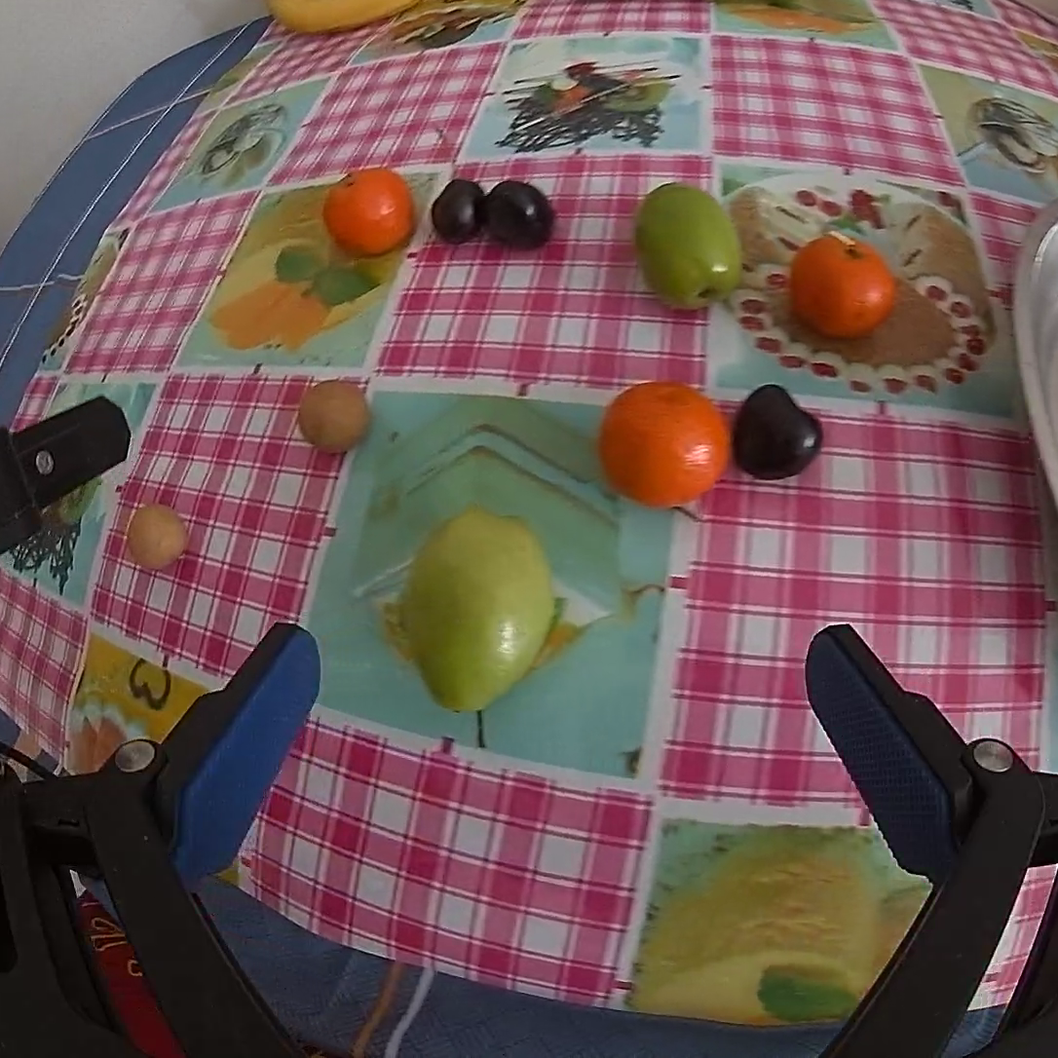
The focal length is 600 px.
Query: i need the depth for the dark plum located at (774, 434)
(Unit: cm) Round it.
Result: Estimated at 16 centimeters.
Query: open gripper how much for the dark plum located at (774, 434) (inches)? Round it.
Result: Looks like 1 inch.
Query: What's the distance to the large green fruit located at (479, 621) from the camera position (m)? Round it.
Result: Close to 0.14 meters.
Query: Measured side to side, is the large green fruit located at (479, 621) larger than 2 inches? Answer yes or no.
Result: No
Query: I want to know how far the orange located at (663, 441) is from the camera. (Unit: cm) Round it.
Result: It's roughly 16 centimeters from the lens.
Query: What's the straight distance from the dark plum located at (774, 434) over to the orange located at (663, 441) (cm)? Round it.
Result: Close to 3 centimeters.
